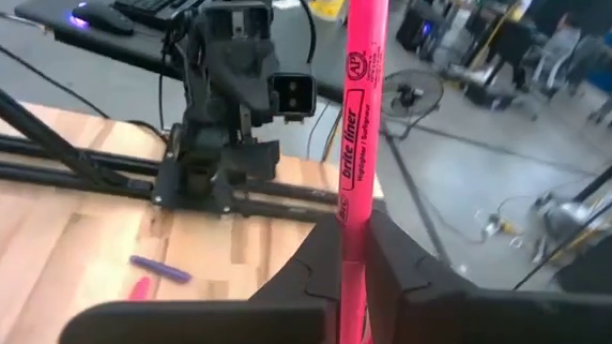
* **camera range to the pink highlighter at (x=356, y=134):** 0.3 feet
* **distance from camera to the point at (x=182, y=149):** 1.7 feet
* **the point at (x=338, y=241) depth value:** 0.3 feet
* **straight-line distance the point at (x=510, y=251) to the pink highlighter at (x=356, y=134):** 8.8 feet
